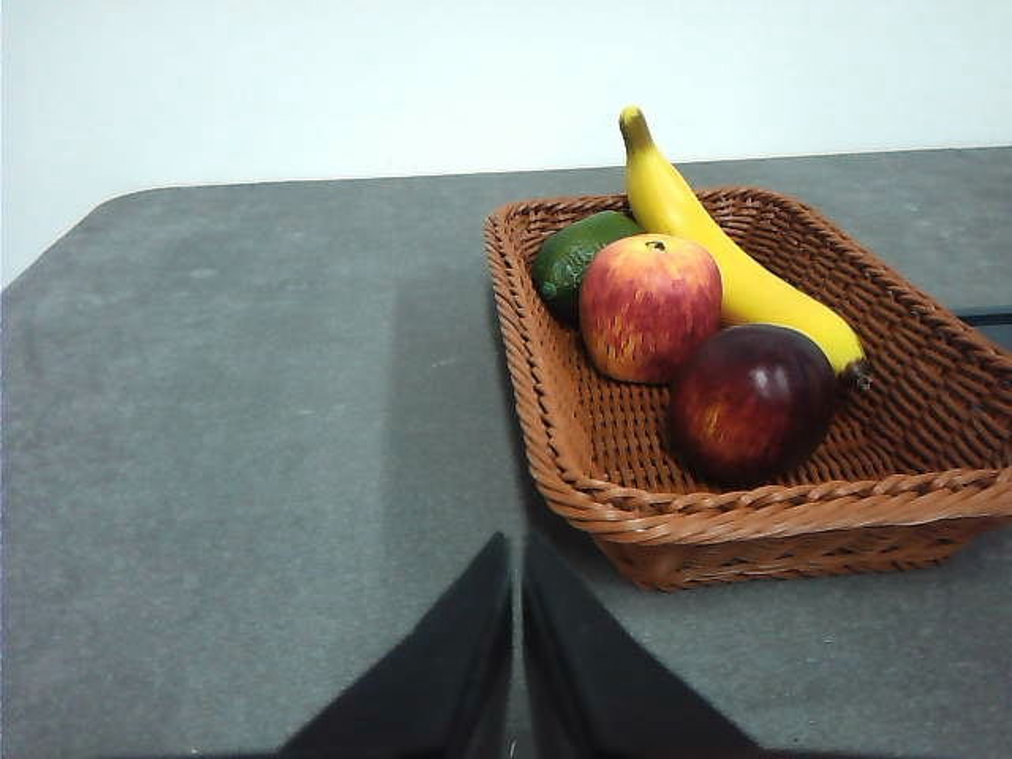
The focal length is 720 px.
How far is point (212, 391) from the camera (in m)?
0.384
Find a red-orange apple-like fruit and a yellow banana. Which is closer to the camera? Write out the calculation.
Red-orange apple-like fruit: pixel (652, 291), depth ≈ 32.8 cm
Yellow banana: pixel (666, 204), depth ≈ 41.1 cm
Depths: 32.8 < 41.1
Closer: red-orange apple-like fruit
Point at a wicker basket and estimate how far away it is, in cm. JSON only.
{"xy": [908, 478], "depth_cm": 22.1}
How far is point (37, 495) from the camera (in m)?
0.314
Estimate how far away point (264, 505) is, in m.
0.308
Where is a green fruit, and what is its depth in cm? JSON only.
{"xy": [571, 249], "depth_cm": 39.5}
